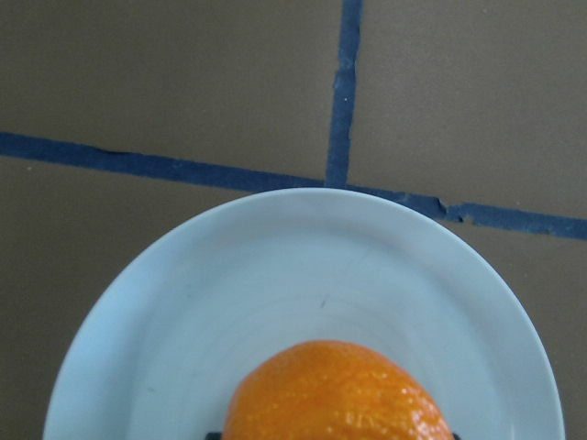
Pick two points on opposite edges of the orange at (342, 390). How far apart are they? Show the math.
Real size ≈ 6.7 cm
Edge pixels: (237, 390), (426, 390)
Size in pixels = 426 − 237 = 189 px
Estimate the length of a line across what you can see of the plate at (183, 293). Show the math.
Real size ≈ 16.4 cm
Edge pixels: (89, 314), (526, 314)
Size in pixels = 526 − 89 = 437 px
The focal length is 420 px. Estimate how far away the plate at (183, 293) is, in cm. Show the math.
Distance = focal length × real size / size in pixels = 420 × 16.4 / 437 = 15.8 cm
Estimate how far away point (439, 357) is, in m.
0.174
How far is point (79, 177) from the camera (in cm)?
17.3
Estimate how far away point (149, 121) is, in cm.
18.0
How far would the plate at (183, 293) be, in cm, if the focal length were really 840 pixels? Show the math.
Distance = focal length × real size / size in pixels = 840 × 16.4 / 437 = 31.5 cm
